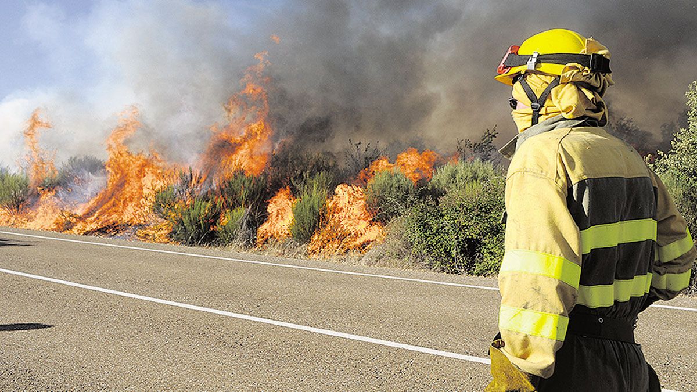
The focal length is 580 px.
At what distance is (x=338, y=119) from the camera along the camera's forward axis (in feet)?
59.8

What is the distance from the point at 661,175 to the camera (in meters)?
11.3

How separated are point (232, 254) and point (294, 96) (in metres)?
8.38

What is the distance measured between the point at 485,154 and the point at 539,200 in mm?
14445

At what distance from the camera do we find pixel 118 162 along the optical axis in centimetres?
1691

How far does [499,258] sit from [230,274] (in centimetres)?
406

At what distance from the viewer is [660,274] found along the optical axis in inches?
87.3

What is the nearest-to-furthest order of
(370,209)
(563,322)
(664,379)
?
1. (563,322)
2. (664,379)
3. (370,209)

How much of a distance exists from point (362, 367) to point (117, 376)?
5.77 ft

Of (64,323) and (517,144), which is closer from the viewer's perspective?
(517,144)

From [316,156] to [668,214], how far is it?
45.7 feet

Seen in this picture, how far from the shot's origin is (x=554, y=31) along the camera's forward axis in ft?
6.57

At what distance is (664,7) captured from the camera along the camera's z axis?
16.4 meters

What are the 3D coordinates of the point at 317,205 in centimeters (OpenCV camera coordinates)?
(-68, 22, 1283)

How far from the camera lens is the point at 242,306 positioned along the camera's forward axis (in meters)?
6.43

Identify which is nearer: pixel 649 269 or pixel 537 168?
pixel 537 168

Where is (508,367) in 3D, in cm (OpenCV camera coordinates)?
(46, 49, 168)

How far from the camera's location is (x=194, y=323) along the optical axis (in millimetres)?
5641

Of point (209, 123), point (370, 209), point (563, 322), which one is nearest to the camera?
point (563, 322)

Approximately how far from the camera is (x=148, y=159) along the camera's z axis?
1647 centimetres

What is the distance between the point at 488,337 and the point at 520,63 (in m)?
3.75

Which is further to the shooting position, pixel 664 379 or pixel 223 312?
pixel 223 312

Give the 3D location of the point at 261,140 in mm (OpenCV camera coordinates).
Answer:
(-2437, -1538, 16234)
